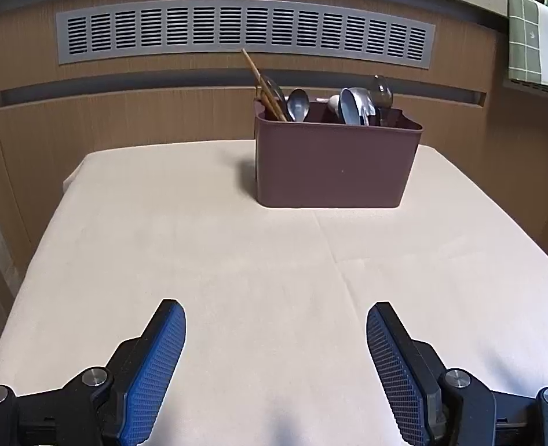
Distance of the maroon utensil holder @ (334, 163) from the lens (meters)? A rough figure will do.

0.38 m

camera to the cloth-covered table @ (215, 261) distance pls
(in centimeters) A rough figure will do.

33 cm

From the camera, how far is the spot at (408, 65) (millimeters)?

523 mm

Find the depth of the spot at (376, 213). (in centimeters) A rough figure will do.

41 cm

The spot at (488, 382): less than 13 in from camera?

Yep

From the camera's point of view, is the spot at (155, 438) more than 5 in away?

Yep

